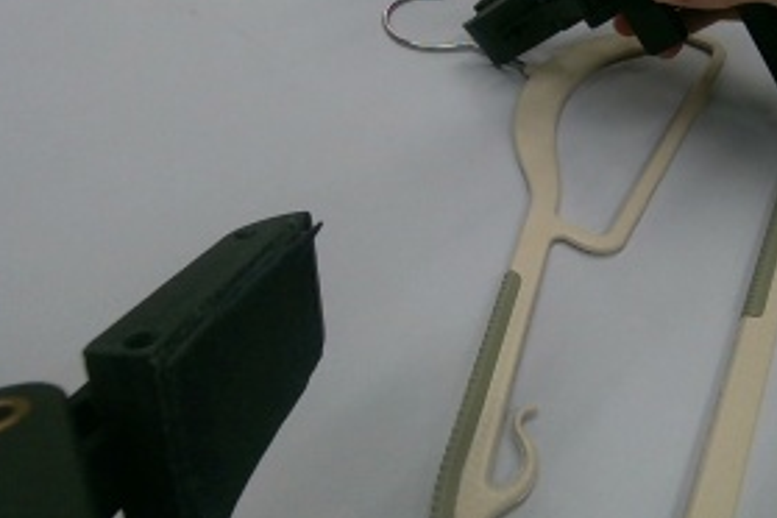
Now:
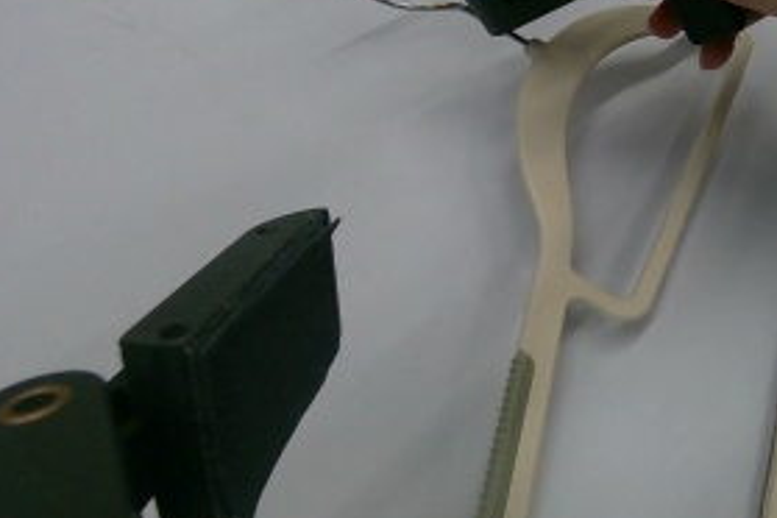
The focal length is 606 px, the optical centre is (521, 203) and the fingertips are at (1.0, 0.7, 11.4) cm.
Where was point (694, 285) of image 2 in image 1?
[669, 222]
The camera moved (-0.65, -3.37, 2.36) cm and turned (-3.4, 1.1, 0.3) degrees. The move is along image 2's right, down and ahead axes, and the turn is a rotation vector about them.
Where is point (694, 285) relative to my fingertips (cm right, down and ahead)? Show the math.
Same point in image 1: (669, 222)
Lens distortion: small
With the camera's turn undone = (669, 222) rotated by (3.4, -1.1, -0.3) degrees = (657, 185)
Disparity in y = 185 - 285 = -100 px
Pixels from centre = 185 - 203 = -18 px
Depth = (focal length · move down - pixels from centre · move ahead) / disparity = (606 · (-3.37) - (-18) · 2.36) / (-100) = (-2042.22 - (-42.48)) / (-100) = -1999.74 / (-100) = 20.0 cm
Right of the camera = (x - centre x) · depth / focal length = (694 - 521) · 20.0 / 606 = 5.7 cm
Down from the camera = (y - centre y) · depth / focal length = (285 - 203) · 20.0 / 606 = 2.7 cm
Offset = (right, down, depth) - fingertips = (5.7, 2.7, 20.0) - (1.0, 0.7, 11.4) = (4.7, 2.0, 8.6) cm
Between the fingers? no
